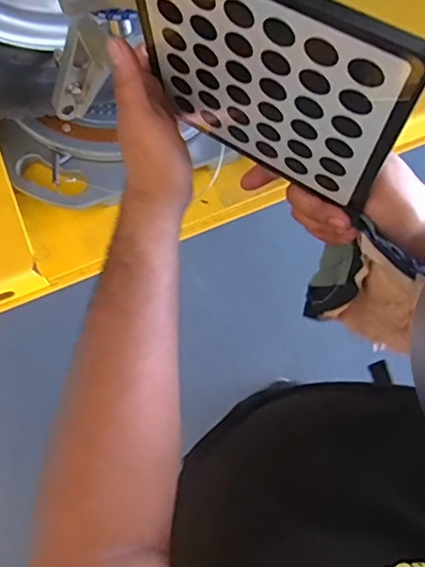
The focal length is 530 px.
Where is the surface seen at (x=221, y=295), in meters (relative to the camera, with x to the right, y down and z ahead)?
(0.014, 0.018, 0.951)

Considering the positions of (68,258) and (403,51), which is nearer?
(403,51)

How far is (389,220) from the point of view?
0.391 m

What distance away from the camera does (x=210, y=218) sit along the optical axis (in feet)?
2.266

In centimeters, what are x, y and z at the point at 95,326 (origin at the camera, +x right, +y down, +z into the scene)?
(-7.8, 2.7, 35.2)

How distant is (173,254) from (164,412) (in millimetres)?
108

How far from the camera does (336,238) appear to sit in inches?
16.95

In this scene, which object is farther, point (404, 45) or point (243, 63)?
point (243, 63)

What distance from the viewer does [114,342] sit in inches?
13.78

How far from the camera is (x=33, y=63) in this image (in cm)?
54.9

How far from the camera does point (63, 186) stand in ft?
2.149

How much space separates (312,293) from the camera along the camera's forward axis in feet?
1.609

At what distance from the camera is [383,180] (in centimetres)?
37.4

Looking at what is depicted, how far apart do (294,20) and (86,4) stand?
201 millimetres

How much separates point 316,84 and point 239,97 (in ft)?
0.238

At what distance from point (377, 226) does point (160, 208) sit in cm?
15.8

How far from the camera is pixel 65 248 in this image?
26.22 inches

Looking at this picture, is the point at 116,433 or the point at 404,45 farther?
the point at 116,433

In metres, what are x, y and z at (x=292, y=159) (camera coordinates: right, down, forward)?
(0.057, -0.091, 0.389)

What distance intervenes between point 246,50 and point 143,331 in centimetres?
18.8

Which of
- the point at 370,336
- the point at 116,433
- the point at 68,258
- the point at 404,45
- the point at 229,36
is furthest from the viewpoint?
the point at 68,258

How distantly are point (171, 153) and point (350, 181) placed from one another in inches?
4.88

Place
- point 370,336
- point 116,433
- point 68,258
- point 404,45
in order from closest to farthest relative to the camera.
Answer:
point 404,45 < point 116,433 < point 370,336 < point 68,258
